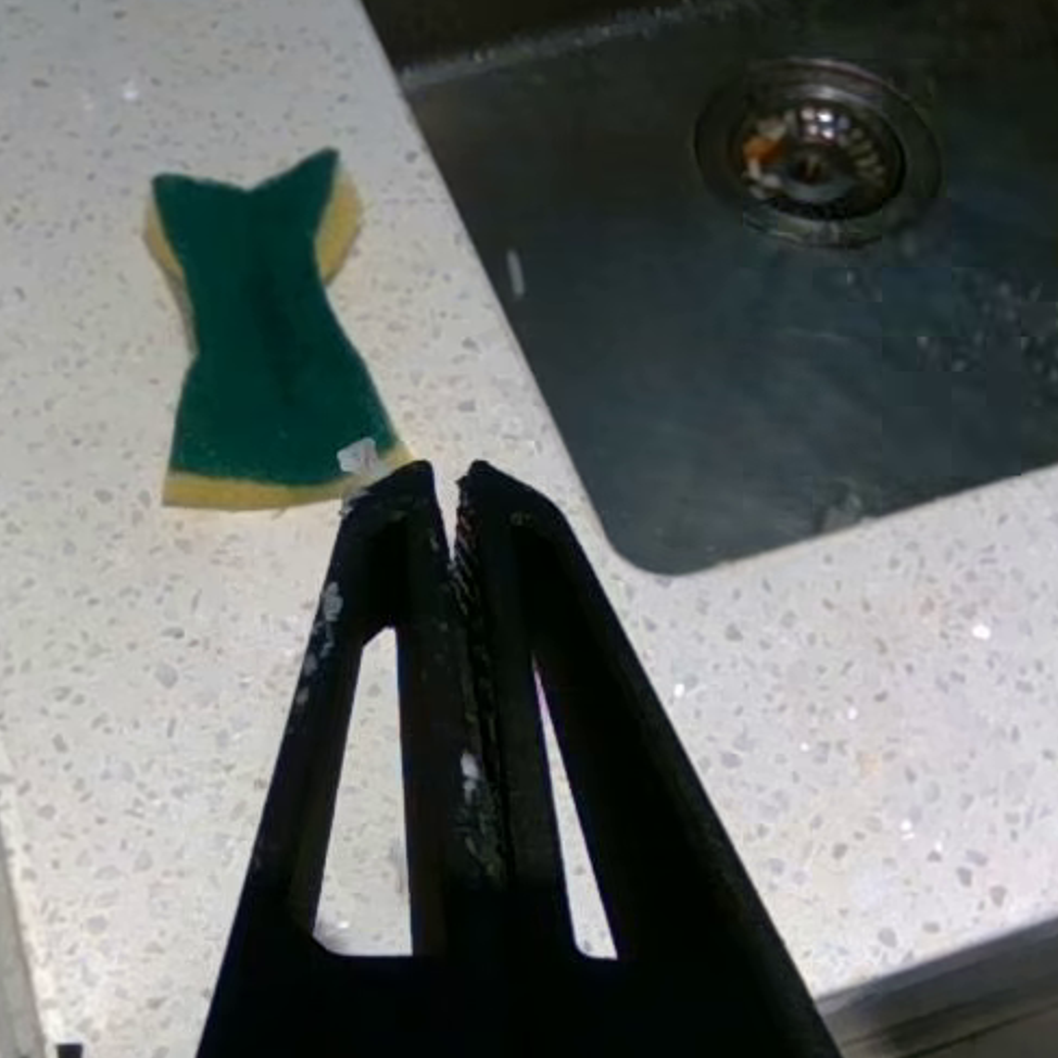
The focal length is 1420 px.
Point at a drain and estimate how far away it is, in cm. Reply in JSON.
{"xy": [813, 146], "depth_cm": 67.0}
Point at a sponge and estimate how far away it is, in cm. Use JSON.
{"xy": [283, 429], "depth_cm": 35.4}
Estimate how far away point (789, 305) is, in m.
0.63
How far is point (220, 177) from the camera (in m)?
0.41
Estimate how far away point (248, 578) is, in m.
0.35
